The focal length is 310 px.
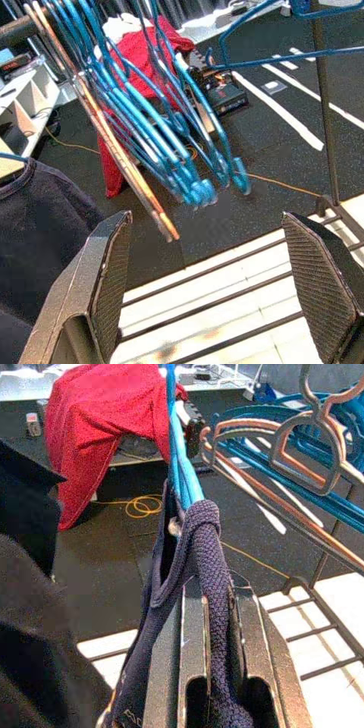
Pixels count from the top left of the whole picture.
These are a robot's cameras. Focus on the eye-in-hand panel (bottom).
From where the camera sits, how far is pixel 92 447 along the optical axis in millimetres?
1099

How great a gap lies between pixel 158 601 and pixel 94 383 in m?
1.305

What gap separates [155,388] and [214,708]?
49.90 inches

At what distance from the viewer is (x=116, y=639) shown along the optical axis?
35.38 inches

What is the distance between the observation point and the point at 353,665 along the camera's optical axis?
2.817 feet

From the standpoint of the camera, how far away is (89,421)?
1099 millimetres

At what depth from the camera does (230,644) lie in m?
0.077

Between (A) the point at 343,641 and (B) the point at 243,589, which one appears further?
(A) the point at 343,641

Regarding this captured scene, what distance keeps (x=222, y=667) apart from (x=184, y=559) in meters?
0.042

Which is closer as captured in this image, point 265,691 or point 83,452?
point 265,691

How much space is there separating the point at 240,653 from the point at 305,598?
1023mm

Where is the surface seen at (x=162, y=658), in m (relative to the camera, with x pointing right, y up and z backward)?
(-0.004, -0.026, -0.072)

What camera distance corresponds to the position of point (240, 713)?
67 mm

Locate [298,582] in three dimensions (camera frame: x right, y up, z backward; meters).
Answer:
(0.365, -0.112, -0.957)

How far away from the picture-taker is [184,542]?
10.4cm

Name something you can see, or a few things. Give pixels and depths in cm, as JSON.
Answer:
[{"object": "navy fabric", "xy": [208, 547], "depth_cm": 9.7}]

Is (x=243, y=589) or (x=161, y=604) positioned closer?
(x=243, y=589)

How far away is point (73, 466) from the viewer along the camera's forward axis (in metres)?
1.117
